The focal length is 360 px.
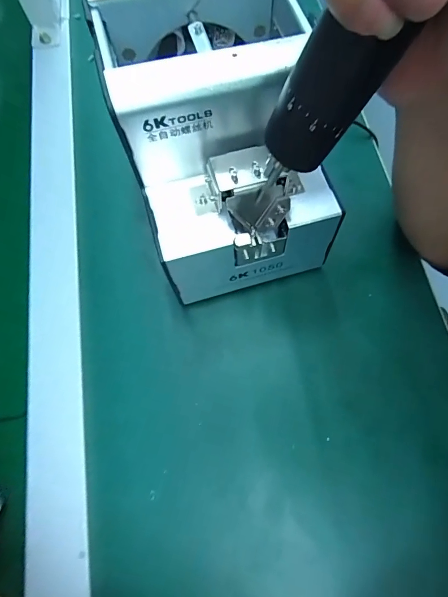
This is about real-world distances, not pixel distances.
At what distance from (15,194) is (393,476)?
0.55 m

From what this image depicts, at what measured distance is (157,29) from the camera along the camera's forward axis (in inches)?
9.63

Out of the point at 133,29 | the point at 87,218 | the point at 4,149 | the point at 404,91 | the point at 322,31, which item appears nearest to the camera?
the point at 322,31

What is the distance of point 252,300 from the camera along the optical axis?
303mm

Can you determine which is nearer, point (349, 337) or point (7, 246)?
point (349, 337)

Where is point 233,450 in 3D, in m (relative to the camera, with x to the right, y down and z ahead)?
(0.009, 0.118, 0.273)

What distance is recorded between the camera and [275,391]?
28.8cm

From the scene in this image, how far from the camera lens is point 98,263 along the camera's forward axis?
0.33 metres

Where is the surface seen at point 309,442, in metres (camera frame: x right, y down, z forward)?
(0.068, 0.113, 0.271)

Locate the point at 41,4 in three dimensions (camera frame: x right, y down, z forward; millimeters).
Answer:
(-189, -310, 416)

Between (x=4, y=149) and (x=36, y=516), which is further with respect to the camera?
(x=4, y=149)

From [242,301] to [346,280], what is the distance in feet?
0.30

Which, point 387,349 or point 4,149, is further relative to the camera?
point 4,149

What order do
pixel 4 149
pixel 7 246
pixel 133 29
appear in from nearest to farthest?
1. pixel 133 29
2. pixel 4 149
3. pixel 7 246

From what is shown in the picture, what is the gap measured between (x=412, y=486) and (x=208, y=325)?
196 mm

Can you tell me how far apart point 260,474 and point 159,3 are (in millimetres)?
320

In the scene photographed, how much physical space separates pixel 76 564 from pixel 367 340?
0.26 meters

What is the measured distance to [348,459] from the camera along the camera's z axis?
0.26 m

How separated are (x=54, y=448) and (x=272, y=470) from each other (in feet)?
0.52

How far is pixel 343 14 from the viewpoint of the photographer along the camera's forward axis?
11.8 cm

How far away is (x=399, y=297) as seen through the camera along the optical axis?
295mm

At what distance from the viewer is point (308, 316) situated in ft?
0.99

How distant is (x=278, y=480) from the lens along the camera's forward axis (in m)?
0.26
